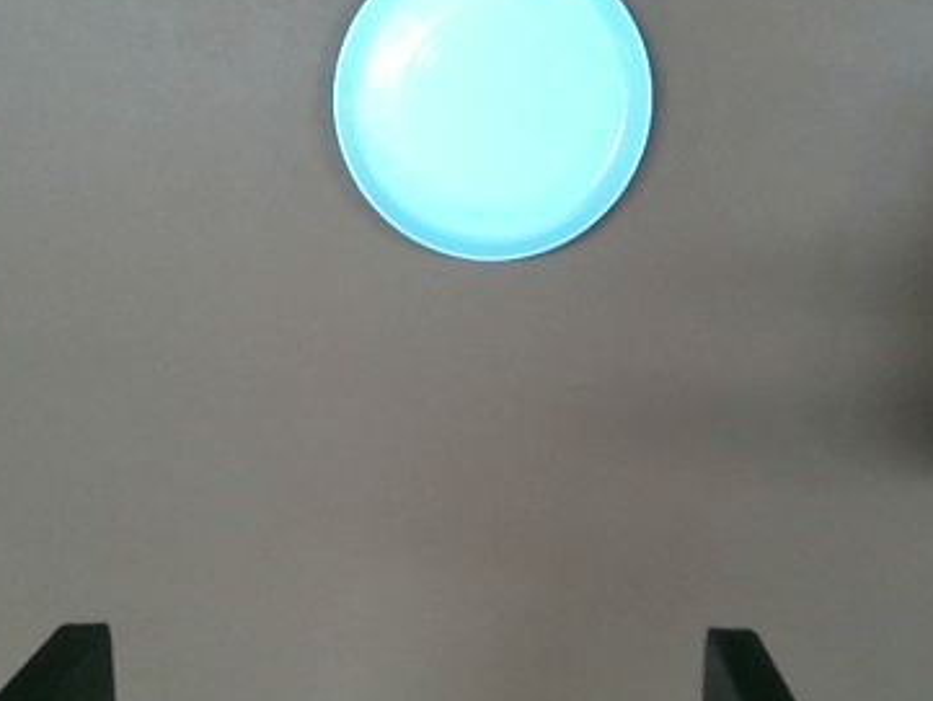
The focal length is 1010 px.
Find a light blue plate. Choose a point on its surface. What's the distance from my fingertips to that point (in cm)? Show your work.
Where the fingertips would meet: at (407, 685), depth ~ 16.4 cm
Light blue plate: at (494, 73), depth ~ 58.8 cm
Ahead = object depth - fingertip depth = 58.8 - 16.4 = 42.4 cm
Right of the fingertips ~ 2.4 cm
Down from the fingertips ~ -19.8 cm
Distance = sqrt(ahead**2 + right**2 + down**2) = sqrt(42.4**2 + 2.4**2 + (-19.8)**2) = 46.9 cm
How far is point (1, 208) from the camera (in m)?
0.63
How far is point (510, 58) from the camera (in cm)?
58.6
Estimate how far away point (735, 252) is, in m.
0.61
